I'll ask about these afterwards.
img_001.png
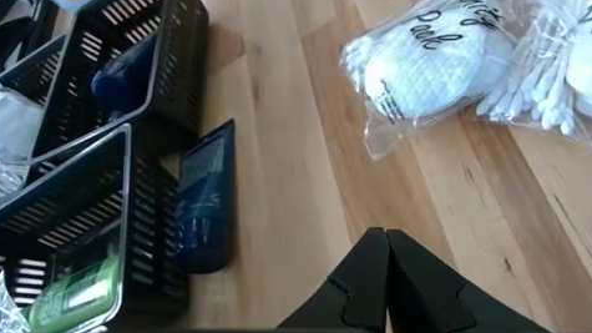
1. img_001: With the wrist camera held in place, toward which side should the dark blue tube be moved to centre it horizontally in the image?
Right
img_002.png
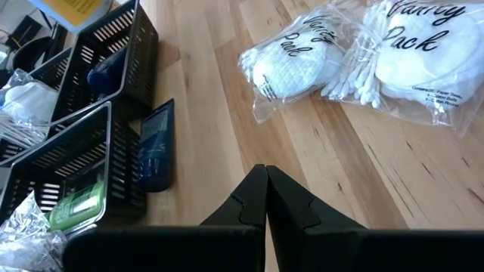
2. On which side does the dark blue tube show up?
Left
